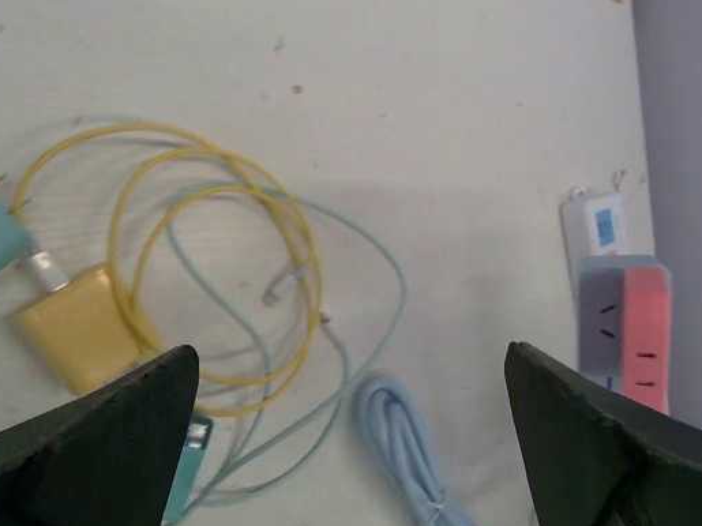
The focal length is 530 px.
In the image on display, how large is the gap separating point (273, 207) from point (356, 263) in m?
0.069

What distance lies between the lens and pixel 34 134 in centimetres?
24.0

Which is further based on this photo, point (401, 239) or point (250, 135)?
point (401, 239)

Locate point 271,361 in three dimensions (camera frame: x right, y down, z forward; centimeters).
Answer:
(-4.5, 5.6, 30.7)

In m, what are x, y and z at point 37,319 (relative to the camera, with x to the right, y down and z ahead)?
(-0.122, 0.022, 0.212)

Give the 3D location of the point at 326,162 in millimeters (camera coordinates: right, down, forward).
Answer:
(-15, -64, 339)

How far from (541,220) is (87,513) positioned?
46.8 cm

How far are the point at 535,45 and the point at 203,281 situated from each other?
1.326ft

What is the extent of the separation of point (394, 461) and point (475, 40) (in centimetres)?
34.3

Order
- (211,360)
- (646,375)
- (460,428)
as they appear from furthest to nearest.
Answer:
(460,428) > (211,360) > (646,375)

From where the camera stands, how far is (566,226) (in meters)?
0.515

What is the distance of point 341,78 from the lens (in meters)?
0.350

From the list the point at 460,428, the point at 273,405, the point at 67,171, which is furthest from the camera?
the point at 460,428

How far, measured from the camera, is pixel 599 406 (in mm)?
93

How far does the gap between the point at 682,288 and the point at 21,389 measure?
0.745m

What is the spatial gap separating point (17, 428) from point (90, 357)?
13.8 centimetres

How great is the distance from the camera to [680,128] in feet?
2.219

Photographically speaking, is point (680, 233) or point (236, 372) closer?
point (236, 372)

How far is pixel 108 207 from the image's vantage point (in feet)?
0.843

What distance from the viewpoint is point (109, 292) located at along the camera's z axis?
229 mm

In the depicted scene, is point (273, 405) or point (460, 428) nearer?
point (273, 405)

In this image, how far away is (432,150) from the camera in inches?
15.86

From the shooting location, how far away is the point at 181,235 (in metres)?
0.278
